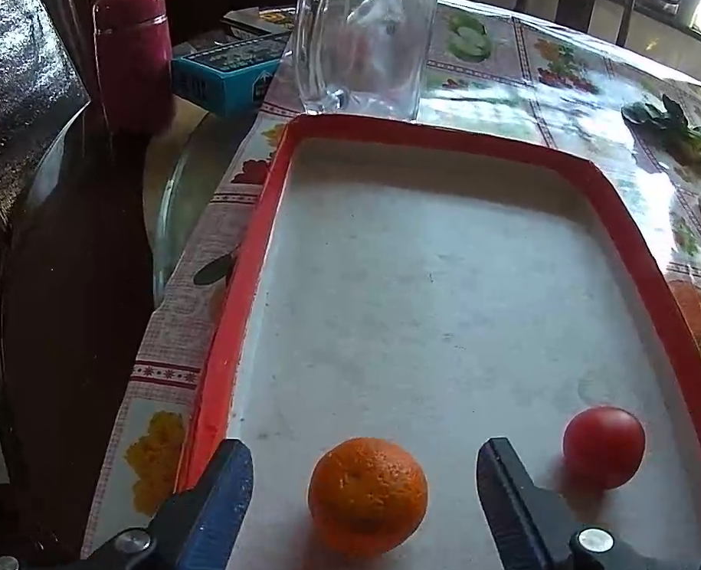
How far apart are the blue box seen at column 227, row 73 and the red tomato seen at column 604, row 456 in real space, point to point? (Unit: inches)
13.6 in
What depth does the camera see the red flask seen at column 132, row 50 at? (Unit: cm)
33.4 cm
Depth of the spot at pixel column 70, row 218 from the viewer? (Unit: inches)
11.8 in
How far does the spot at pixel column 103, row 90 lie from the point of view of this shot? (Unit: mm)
355 mm
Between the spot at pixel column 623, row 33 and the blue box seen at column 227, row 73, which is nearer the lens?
The blue box seen at column 227, row 73
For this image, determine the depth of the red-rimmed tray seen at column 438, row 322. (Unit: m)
0.211 m
